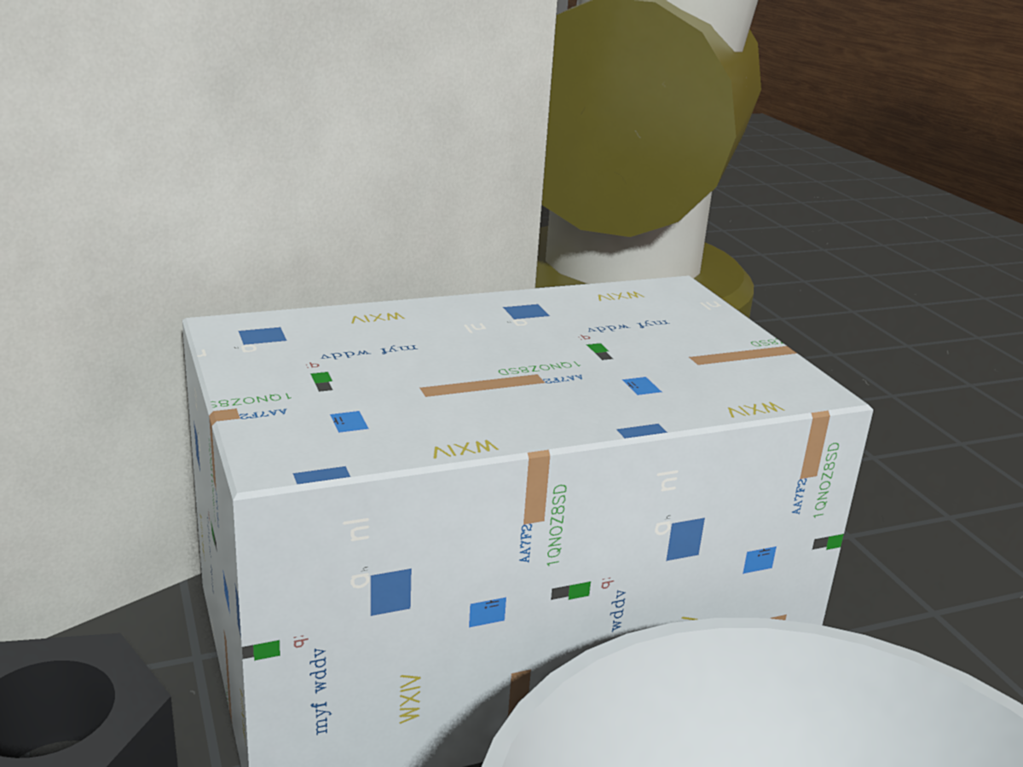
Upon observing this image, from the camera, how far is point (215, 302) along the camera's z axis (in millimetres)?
242

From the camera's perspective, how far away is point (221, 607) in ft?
0.71

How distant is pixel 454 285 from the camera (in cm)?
29.2

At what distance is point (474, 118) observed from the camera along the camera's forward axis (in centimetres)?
27.5

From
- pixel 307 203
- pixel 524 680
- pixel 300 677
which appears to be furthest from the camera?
pixel 307 203

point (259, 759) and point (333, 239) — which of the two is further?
point (333, 239)

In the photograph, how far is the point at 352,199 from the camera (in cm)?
25.8

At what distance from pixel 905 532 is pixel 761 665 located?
116mm

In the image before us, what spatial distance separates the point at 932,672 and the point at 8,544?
0.18 metres

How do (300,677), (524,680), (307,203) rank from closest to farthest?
1. (300,677)
2. (524,680)
3. (307,203)

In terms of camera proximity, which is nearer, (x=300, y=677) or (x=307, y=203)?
(x=300, y=677)

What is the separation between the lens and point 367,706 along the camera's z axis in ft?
0.66

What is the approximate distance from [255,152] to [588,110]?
12.5cm

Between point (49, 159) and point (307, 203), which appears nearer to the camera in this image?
point (49, 159)

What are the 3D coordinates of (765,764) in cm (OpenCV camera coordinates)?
(4.8, 7.1, 20.5)

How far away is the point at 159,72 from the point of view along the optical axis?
0.21 meters

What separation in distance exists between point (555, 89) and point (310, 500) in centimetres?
19.1

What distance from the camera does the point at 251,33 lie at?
224mm

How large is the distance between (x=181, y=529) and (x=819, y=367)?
24.0 centimetres

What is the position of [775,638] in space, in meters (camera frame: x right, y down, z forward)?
(0.050, 0.048, 0.206)

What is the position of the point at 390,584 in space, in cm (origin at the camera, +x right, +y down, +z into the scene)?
(-2.1, 3.5, 19.0)

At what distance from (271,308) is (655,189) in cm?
13.3

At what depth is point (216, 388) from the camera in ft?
0.67
